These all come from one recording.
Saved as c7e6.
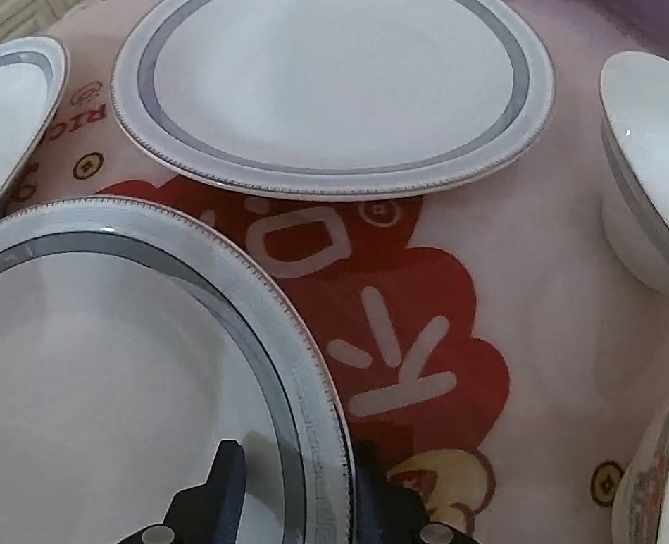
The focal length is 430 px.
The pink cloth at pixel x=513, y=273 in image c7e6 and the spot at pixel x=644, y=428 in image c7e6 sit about 0.080 m from each other.
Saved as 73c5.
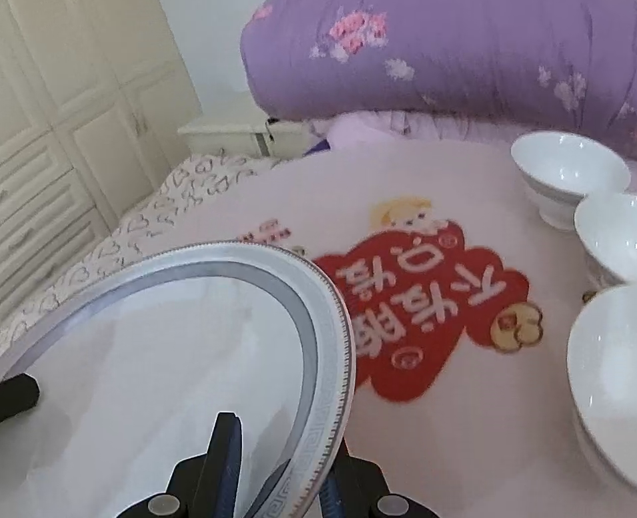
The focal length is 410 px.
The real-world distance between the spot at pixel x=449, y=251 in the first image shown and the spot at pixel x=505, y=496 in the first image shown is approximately 0.088 m.
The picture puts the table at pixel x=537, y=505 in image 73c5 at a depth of 0.156 m.
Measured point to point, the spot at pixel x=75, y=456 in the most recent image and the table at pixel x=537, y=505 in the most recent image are 0.221 m apart.
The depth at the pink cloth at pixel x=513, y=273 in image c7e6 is 0.152 m.
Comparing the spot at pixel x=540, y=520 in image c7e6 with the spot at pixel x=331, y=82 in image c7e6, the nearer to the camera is the spot at pixel x=540, y=520 in image c7e6.
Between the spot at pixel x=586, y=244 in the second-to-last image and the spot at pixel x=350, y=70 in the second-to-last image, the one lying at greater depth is the spot at pixel x=350, y=70 in the second-to-last image.
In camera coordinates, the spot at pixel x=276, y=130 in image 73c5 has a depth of 1.242 m.
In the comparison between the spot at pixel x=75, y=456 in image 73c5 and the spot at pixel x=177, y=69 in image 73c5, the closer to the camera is the spot at pixel x=75, y=456 in image 73c5.
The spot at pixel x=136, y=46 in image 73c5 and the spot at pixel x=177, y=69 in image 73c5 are 0.236 m apart.
